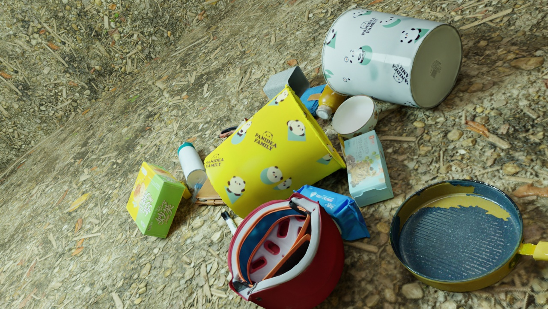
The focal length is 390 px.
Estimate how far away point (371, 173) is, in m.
0.811
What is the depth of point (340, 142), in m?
0.974
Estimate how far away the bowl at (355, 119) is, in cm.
94.9
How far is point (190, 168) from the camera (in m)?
1.207
